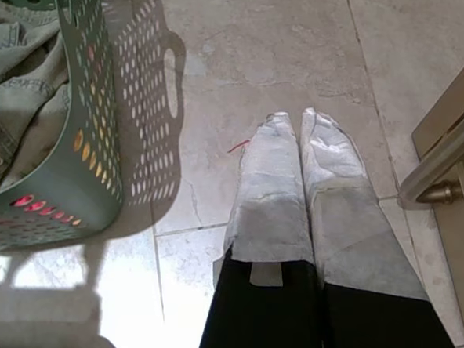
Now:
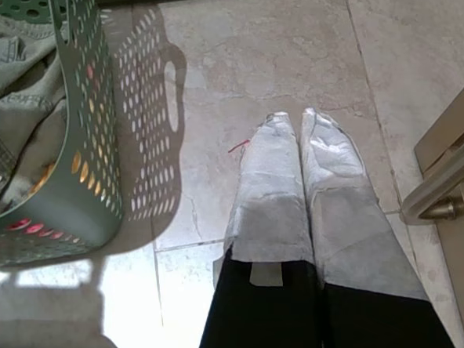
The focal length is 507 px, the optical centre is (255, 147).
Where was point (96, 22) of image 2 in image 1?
[97, 7]
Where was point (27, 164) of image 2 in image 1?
[28, 148]
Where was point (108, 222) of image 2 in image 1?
[109, 205]
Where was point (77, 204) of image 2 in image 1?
[78, 183]
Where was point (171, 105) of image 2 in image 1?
[170, 92]
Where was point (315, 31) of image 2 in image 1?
[314, 19]
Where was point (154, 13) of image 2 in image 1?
[154, 1]
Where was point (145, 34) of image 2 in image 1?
[145, 21]
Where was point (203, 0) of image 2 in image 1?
out of view
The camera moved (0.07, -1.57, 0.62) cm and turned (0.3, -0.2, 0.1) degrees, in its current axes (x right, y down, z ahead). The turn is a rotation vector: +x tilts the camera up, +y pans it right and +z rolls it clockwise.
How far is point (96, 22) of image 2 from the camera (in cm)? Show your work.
Same point in image 1: (97, 7)
Lens distortion: small
With the camera's turn undone = (97, 7) rotated by (-0.3, 0.2, -0.1) degrees = (99, 10)
Parallax in y = 10 − 22 = -12 px
Pixels from centre = 10 − 147 = -137 px
Depth = (focal length × move down − pixels from centre × move ahead) / parallax = (507 × (-1.57) − (-137) × 0.62) / (-12) = (-795.99 − (-84.94)) / (-12) = -711.05 / (-12) = 59.3 cm
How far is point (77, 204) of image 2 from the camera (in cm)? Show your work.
Same point in image 1: (78, 183)
Lens distortion: small
With the camera's turn undone = (78, 183) rotated by (-0.3, 0.2, -0.1) degrees = (80, 186)
Parallax in y = 186 − 204 = -18 px
Pixels from centre = 186 − 147 = 39 px
Depth = (focal length × move down − pixels from centre × move ahead) / parallax = (507 × (-1.57) − 39 × 0.62) / (-18) = (-795.99 − 24.18) / (-18) = -820.17 / (-18) = 45.6 cm
